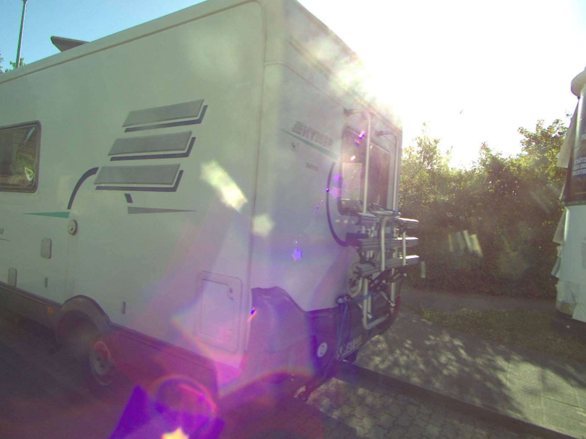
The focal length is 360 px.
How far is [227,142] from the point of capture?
79.9 inches

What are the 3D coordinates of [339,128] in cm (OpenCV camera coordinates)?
(31, -58, 239)

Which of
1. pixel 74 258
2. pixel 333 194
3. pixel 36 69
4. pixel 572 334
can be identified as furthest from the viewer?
pixel 572 334

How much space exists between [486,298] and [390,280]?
663 centimetres

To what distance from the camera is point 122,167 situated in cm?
252

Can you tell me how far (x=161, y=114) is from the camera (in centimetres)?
233

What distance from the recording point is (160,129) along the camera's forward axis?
2.35 metres

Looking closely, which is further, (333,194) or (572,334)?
(572,334)

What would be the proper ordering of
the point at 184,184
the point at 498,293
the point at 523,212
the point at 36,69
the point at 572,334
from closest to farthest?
the point at 184,184, the point at 36,69, the point at 572,334, the point at 498,293, the point at 523,212

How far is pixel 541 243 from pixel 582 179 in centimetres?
351

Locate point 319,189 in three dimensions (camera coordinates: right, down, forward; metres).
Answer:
(0.17, -0.18, 2.24)

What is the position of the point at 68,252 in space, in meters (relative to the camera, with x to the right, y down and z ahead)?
(-1.78, 0.25, 2.92)

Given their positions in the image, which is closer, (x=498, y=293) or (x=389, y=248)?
(x=389, y=248)

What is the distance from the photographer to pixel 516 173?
33.4 ft

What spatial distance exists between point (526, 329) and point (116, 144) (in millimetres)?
6061

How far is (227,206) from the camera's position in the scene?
2008 millimetres

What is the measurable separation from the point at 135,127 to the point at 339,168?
139cm

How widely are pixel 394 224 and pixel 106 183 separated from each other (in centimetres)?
207

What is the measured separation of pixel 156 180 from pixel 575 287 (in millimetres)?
5995

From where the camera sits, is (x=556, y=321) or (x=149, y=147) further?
(x=556, y=321)

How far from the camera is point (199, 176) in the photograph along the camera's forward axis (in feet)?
7.04

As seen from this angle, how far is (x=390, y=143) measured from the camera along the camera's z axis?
3.23 m

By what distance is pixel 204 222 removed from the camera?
2.10 meters
